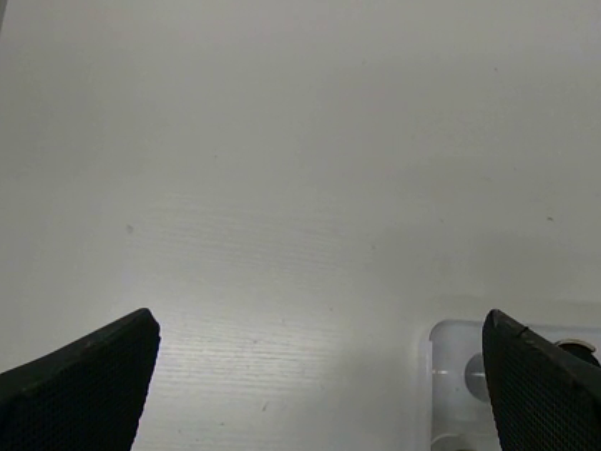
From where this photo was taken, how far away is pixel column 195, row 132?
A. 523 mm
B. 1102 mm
A
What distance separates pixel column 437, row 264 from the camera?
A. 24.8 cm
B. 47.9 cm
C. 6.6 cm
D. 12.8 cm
B
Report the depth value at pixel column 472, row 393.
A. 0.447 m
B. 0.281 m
A
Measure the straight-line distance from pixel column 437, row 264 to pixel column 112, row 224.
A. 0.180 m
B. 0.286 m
B
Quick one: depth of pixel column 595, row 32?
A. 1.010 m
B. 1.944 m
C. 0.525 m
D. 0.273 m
C
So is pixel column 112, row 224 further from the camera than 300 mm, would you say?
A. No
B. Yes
B
